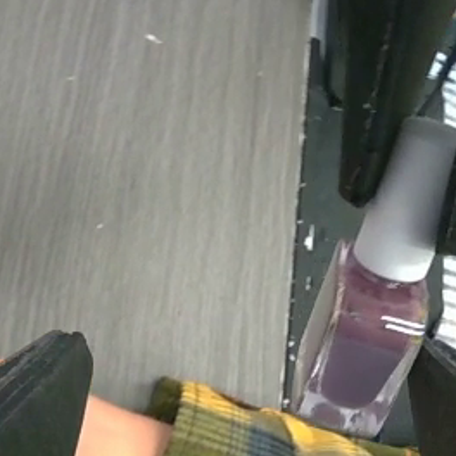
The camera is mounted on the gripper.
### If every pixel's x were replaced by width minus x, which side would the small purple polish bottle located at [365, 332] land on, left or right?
left

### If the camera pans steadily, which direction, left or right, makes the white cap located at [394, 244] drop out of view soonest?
left

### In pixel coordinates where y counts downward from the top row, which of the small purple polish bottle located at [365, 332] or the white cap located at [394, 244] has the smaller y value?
the white cap

